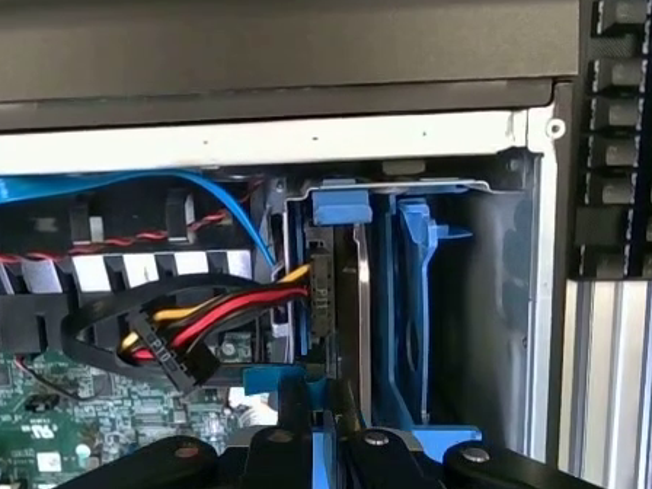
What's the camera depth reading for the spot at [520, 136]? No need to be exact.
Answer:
15 centimetres
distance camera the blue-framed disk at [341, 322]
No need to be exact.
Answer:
18 centimetres
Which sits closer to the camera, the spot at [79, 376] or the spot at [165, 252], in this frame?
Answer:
the spot at [165, 252]
